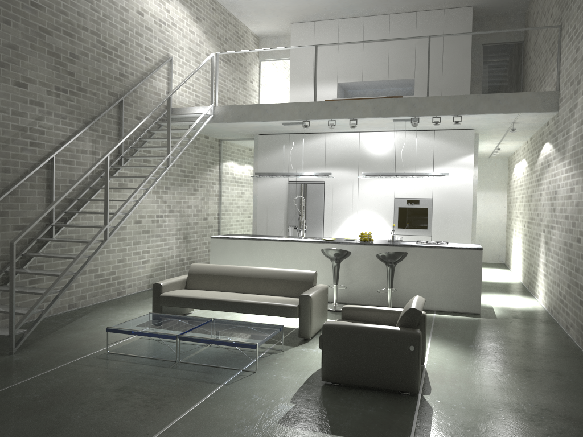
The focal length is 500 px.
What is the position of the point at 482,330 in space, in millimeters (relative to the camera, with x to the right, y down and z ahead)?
(2433, 1432, 6431)

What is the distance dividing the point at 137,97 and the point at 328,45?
3303mm

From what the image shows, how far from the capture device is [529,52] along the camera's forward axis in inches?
416

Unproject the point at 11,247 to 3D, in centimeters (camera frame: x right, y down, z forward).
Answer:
(-279, 29, 504)

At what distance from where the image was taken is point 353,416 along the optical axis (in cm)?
375

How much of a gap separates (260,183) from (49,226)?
4671mm

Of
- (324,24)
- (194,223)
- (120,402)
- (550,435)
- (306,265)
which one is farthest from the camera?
(324,24)

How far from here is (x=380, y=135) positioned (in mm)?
9663

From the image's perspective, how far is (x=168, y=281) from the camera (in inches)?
256

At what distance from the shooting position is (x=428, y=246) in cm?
759

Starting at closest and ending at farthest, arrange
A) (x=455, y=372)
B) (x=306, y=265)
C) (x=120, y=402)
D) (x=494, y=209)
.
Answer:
(x=120, y=402) → (x=455, y=372) → (x=306, y=265) → (x=494, y=209)

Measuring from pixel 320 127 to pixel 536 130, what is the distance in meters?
3.94

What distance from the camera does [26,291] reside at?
5.58 meters

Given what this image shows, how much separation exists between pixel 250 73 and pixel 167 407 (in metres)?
10.5

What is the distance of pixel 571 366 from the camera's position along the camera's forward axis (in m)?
5.06

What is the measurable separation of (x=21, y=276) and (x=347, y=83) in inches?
334

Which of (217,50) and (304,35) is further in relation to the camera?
(304,35)

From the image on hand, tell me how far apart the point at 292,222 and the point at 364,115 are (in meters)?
2.87

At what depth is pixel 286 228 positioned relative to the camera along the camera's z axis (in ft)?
33.7

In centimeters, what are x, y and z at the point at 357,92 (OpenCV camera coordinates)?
(166, -318, 1272)

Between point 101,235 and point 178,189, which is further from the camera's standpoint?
point 178,189

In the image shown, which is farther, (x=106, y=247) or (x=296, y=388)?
(x=106, y=247)

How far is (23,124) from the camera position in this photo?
20.4ft
